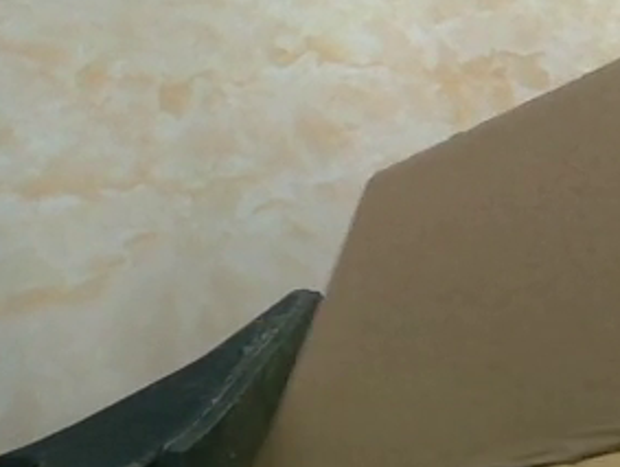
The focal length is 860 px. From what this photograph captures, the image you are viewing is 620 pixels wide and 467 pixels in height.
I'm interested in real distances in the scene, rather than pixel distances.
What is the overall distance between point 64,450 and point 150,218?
31.5 centimetres

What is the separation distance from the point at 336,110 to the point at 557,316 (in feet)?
1.167

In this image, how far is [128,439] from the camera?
0.288ft

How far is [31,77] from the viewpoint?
1.368 feet

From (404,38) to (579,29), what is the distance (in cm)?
12.1

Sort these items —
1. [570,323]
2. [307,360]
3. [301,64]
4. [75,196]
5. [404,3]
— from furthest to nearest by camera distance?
[404,3]
[301,64]
[75,196]
[307,360]
[570,323]

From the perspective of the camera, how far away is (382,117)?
1.475 feet

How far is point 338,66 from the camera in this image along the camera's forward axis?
458 mm

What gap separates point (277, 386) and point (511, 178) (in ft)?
0.140

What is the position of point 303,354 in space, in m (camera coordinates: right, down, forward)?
(-0.001, 0.017, 0.123)

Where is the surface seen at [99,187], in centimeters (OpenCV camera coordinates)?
(-9.1, -2.1, 39.9)

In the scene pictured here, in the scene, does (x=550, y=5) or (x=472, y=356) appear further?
(x=550, y=5)

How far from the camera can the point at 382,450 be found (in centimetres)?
10.1

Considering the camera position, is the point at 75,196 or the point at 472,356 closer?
the point at 472,356

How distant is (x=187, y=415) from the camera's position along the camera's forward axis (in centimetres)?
9.5

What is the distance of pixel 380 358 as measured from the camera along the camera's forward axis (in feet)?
0.363

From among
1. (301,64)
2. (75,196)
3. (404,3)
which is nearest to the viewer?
(75,196)

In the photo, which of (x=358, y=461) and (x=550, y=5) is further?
(x=550, y=5)

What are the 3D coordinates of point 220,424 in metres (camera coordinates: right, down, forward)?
(-0.009, 0.020, 0.094)

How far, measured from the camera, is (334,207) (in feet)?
1.373

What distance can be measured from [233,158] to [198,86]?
44 millimetres

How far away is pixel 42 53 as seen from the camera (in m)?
0.424
